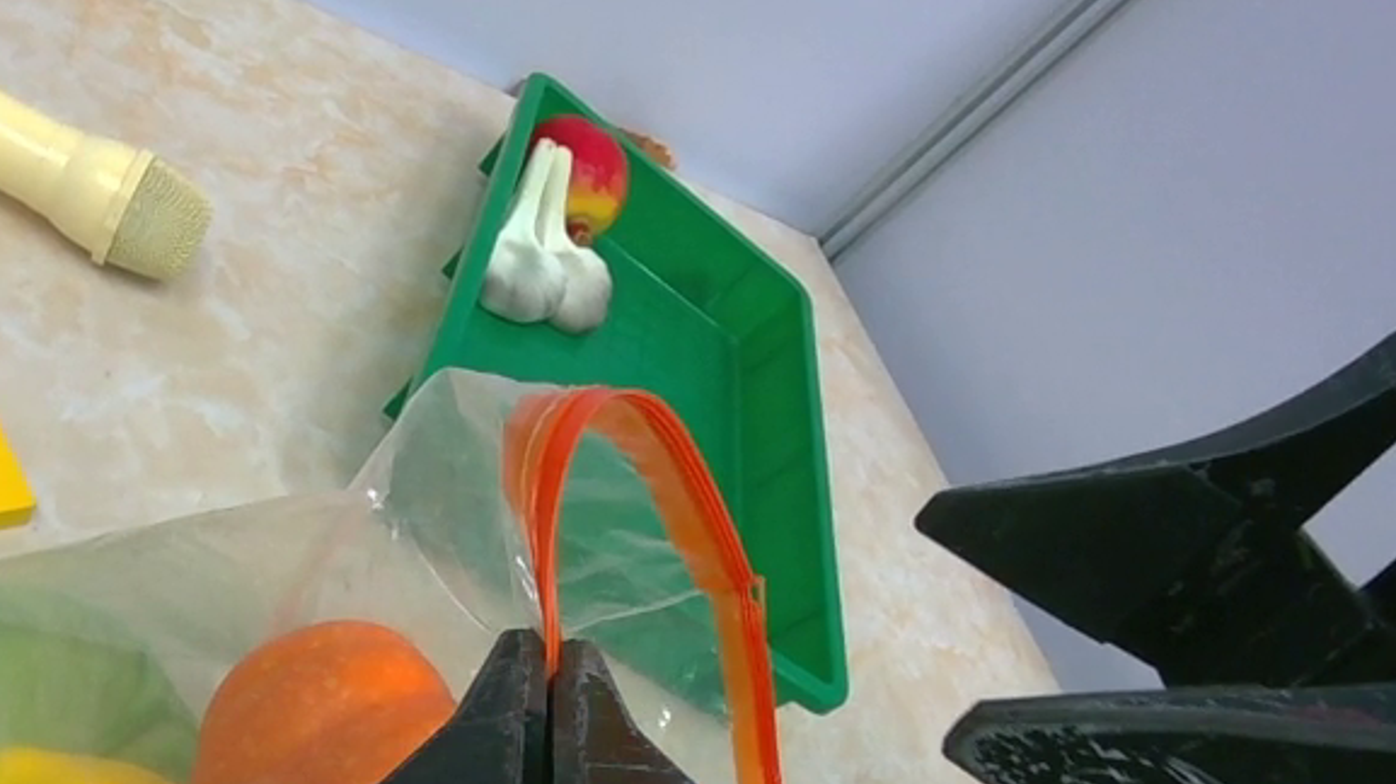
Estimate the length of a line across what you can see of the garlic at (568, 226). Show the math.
Real size ≈ 10.5 cm
Endpoints: (556, 146), (585, 330)
Size in the image = √((585 − 556)² + (330 − 146)²) = 186 px
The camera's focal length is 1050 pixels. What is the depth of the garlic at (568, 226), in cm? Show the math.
Distance from the camera = focal length × real size ÷ size in the image = 1050 × 10.5 ÷ 186 = 59.3 cm
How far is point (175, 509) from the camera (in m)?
0.392
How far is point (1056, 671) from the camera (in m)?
0.841
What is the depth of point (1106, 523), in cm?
26.5
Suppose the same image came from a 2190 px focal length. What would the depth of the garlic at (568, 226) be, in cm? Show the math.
Distance from the camera = focal length × real size ÷ size in the image = 2190 × 10.5 ÷ 186 = 123.6 cm
